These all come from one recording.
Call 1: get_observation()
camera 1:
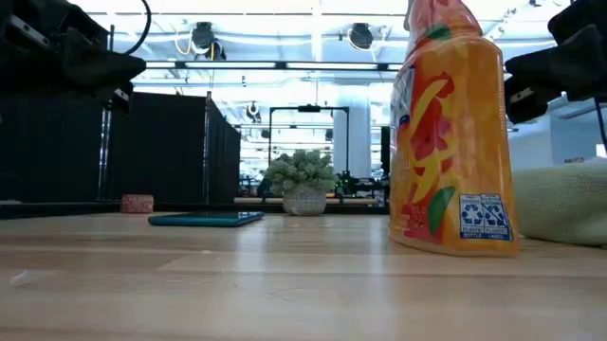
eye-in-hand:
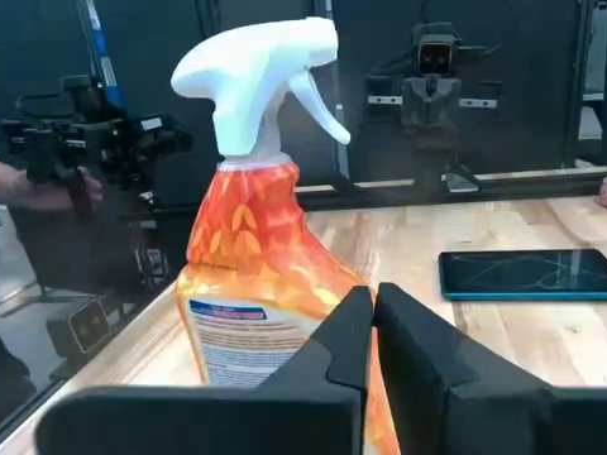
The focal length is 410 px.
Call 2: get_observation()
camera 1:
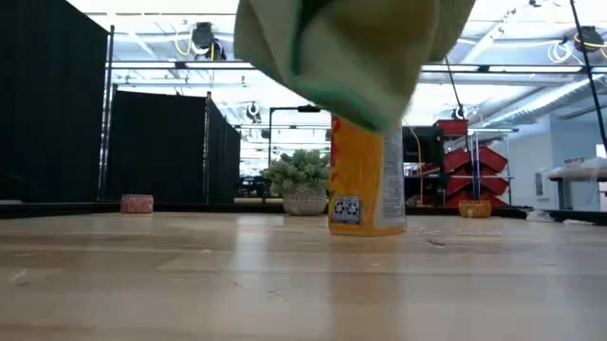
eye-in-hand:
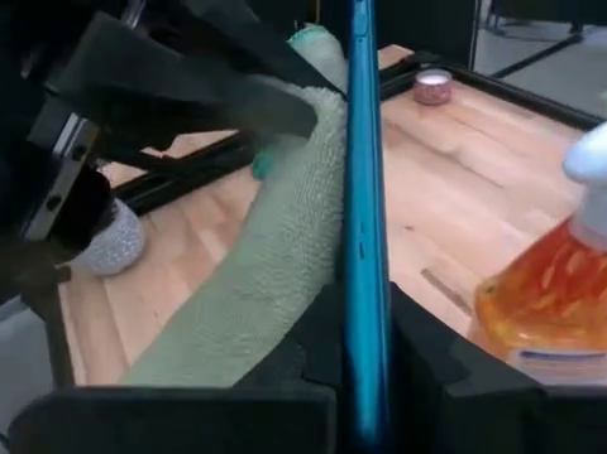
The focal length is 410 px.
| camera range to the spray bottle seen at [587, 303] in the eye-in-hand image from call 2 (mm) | 204 |
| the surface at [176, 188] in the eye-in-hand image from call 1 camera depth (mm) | 878 |
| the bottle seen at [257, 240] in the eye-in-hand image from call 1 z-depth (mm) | 199 |
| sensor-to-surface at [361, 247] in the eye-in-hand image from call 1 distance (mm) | 586 |
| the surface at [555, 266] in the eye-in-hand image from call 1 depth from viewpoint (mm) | 442 |
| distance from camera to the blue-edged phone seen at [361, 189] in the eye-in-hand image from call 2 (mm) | 94 |
